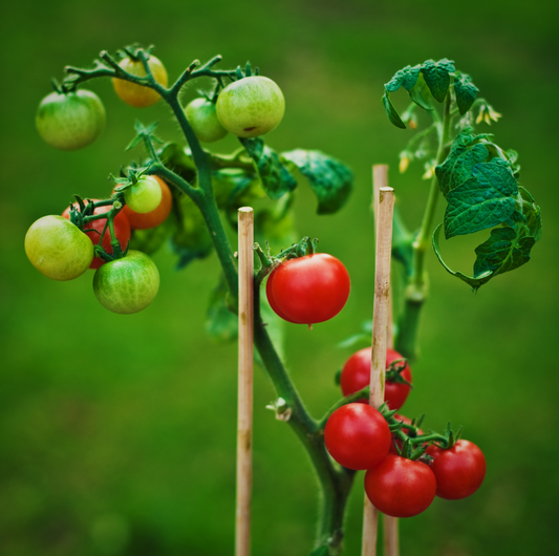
Determine whether the tomato at x=308, y=289 is narrower than 6 cm. Reply YES or NO. -> YES.
Determine whether the orange ripening tomato at x=153, y=214 is narrower than 1 cm. Reply YES or NO. -> NO.
Determine whether the green unripe tomato at x=58, y=248 is narrower than 4.3 cm. Reply YES or NO. -> YES.
How wide is the green stem at x=418, y=253 from the gripper's point of view? -> About 0.7 cm.
